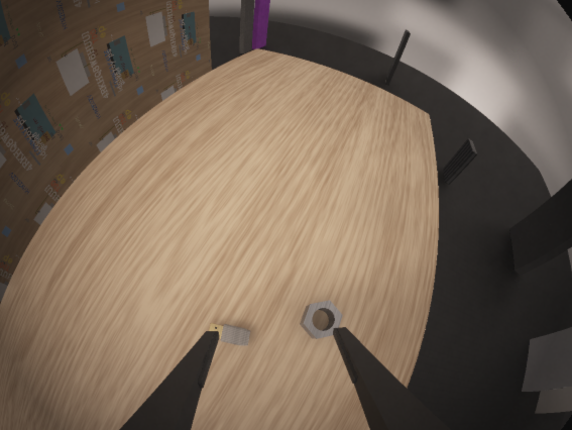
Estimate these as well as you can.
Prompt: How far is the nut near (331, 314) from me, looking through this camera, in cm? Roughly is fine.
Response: Somewhere near 18 centimeters.

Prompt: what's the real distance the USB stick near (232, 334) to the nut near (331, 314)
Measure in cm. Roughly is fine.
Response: 9 centimeters

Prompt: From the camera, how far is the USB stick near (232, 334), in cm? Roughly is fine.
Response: Looks like 16 centimeters.

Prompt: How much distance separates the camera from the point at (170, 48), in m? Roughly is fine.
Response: The depth is 0.43 meters.

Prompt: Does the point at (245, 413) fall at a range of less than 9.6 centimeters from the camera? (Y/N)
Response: N

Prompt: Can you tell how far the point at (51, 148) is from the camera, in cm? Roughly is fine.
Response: It's 26 centimeters away.

